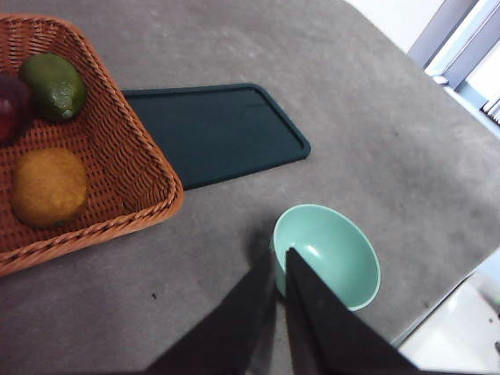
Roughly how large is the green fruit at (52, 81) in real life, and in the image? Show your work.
Real size ≈ 7.4 cm
Opposite edges: (39, 54), (70, 118)
Size in pixels = √((70 − 39)² + (118 − 54)²) = 71 px
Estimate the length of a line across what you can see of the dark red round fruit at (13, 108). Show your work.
Real size ≈ 5.7 cm
Opposite edges: (13, 76), (13, 140)
Size in pixels = 140 − 76 = 64 px
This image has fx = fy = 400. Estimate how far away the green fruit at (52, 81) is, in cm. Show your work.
Depth = focal length × real size / size in pixels = 400 × 7.4 / 71 = 41.7 cm
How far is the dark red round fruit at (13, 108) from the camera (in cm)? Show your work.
Depth = focal length × real size / size in pixels = 400 × 5.7 / 64 = 35.6 cm
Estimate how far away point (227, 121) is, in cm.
56.3
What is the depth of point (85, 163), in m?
0.405
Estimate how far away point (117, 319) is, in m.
0.329
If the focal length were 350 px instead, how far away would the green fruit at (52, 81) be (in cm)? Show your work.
Depth = focal length × real size / size in pixels = 350 × 7.4 / 71 = 36.5 cm
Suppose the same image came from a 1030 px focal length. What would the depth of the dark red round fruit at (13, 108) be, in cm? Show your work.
Depth = focal length × real size / size in pixels = 1030 × 5.7 / 64 = 91.7 cm
